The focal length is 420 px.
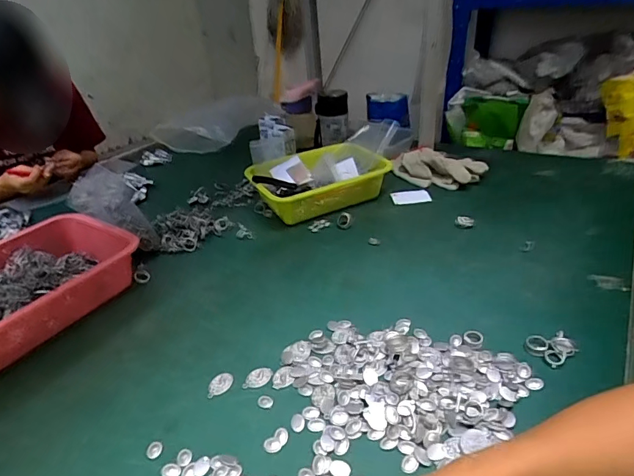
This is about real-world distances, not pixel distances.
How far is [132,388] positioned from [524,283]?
0.544 metres

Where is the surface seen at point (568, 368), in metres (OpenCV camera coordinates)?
(0.282, 0.147, 0.475)

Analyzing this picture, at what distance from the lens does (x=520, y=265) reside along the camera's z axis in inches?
25.30

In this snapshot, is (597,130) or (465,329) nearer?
(465,329)

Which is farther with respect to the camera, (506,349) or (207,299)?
(207,299)

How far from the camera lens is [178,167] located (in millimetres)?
1178

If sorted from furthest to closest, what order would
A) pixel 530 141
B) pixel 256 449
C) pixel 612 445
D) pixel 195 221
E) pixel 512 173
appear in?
pixel 530 141 > pixel 512 173 > pixel 195 221 > pixel 256 449 > pixel 612 445

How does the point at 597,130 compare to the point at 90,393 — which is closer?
the point at 90,393

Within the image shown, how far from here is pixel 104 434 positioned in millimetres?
460

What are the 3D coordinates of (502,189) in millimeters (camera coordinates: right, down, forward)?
(379, -98, 860)

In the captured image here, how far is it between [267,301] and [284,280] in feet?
0.175

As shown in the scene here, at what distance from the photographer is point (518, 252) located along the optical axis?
66.5 centimetres

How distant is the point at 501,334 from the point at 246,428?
1.063 feet

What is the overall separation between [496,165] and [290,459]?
2.493ft

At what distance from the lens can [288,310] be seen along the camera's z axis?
0.609 meters

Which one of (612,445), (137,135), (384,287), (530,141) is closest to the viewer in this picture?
(612,445)

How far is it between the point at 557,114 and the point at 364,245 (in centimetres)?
134.6

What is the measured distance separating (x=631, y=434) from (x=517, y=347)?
7.27 inches

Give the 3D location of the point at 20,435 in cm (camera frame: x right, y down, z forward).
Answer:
(-32.6, 21.8, 46.3)

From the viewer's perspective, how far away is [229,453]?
42.6 cm

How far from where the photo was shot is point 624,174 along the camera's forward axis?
2.801ft

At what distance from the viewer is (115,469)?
16.68 inches

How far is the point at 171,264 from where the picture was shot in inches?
28.71
